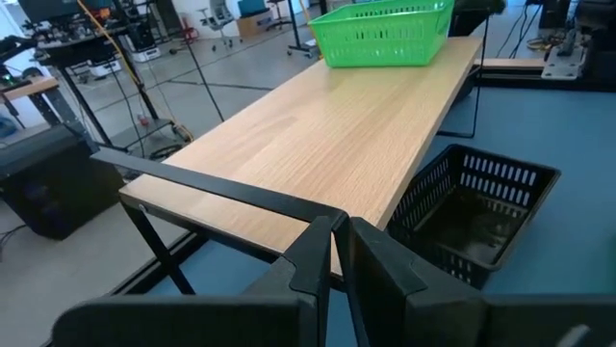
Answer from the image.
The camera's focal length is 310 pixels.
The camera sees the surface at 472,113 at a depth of 54 centimetres.
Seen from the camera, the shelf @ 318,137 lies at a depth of 25 centimetres.
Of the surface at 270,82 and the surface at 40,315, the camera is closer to the surface at 40,315.
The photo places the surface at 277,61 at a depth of 408 centimetres.
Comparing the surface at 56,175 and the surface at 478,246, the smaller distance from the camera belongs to the surface at 478,246.
